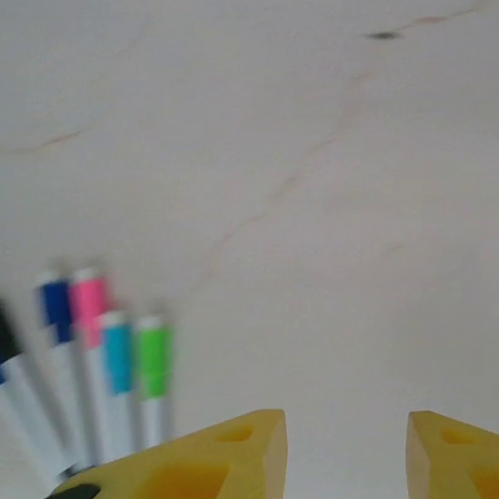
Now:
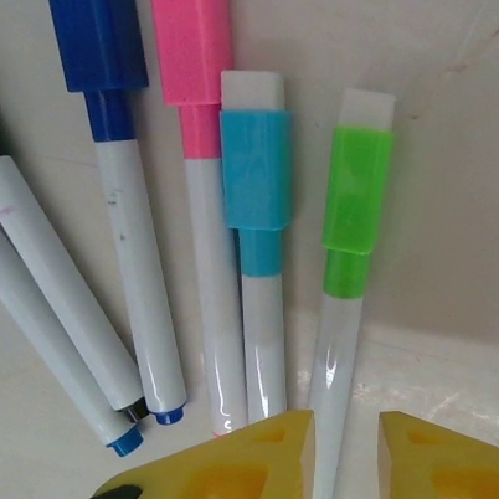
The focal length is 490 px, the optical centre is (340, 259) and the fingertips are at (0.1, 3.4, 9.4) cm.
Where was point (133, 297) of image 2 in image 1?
[71, 413]
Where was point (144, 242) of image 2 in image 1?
[73, 387]
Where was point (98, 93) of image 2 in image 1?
[55, 326]
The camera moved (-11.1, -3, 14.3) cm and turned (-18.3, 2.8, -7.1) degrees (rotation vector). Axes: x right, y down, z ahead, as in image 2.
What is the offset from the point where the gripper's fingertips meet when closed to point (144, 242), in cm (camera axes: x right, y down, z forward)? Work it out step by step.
In image 1: (73, 387)
Lens distortion: small
Corrected for the turn = (73, 387) rotated by (18.3, -2.8, 7.1) degrees = (43, 194)
Shift in x = 43 − 144 = -101 px
Pixels from centre = 43 − 340 = -297 px
Depth = (focal length × move right − pixels from centre × move ahead) / shift = (490 × (-11.1) − (-297) × 14.3) / (-101) = (-5439 − (-4247.1)) / (-101) = -1191.9 / (-101) = 11.8 cm
Right of the camera = (x − centre x) × depth / focal length = (144 − 340) × 11.8 / 490 = -4.7 cm
Down from the camera = (y − centre y) × depth / focal length = (242 − 259) × 11.8 / 490 = -0.4 cm
Offset = (right, down, depth) − fingertips = (-4.7, -0.4, 11.8) − (0.1, 3.4, 9.4) = (-4.8, -3.8, 2.4) cm
If I closed now, would that point be between the fingertips? no
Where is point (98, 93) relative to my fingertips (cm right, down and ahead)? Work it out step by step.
In image 1: (55, 326)
Lens distortion: small
Corrected for the turn = (55, 326) rotated by (18.3, -2.8, 7.1) degrees = (19, 128)
Shift in x = 19 − 98 = -79 px
Pixels from centre = 19 − 340 = -321 px
Depth = (focal length × move right − pixels from centre × move ahead) / shift = (490 × (-11.1) − (-321) × 14.3) / (-79) = (-5439 − (-4590.3)) / (-79) = -848.7 / (-79) = 10.7 cm
Right of the camera = (x − centre x) × depth / focal length = (98 − 340) × 10.7 / 490 = -5.3 cm
Down from the camera = (y − centre y) × depth / focal length = (93 − 259) × 10.7 / 490 = -3.6 cm
Offset = (right, down, depth) − fingertips = (-5.3, -3.6, 10.7) − (0.1, 3.4, 9.4) = (-5.4, -7.0, 1.3) cm
If I closed now, would that point be between the fingertips? no
